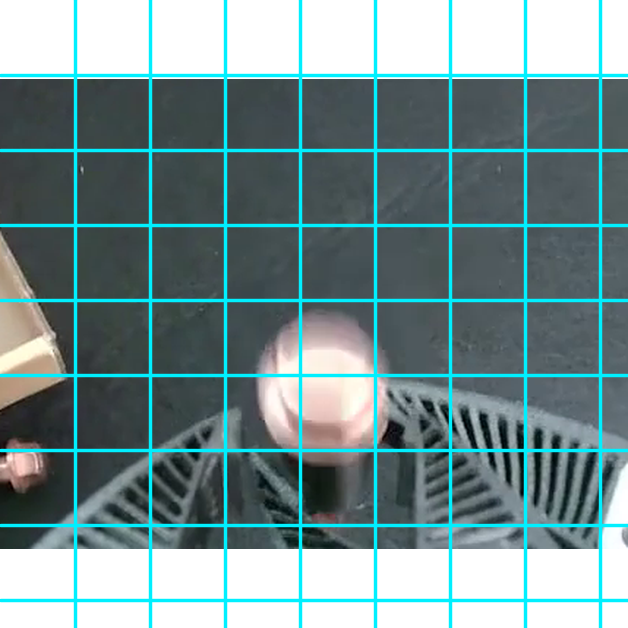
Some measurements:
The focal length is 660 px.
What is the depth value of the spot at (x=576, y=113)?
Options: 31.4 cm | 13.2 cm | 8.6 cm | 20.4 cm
31.4 cm
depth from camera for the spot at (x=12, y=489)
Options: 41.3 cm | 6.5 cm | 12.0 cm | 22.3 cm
22.3 cm
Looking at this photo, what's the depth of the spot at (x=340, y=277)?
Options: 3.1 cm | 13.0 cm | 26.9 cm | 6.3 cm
26.9 cm
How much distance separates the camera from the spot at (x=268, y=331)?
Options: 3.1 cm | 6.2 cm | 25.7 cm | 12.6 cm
25.7 cm
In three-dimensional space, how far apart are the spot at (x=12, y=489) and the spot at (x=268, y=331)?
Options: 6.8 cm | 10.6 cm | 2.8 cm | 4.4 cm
10.6 cm
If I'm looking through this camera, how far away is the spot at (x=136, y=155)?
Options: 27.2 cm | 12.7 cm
27.2 cm
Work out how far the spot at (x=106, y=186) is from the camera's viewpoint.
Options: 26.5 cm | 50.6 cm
26.5 cm
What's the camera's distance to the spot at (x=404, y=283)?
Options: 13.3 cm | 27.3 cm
27.3 cm
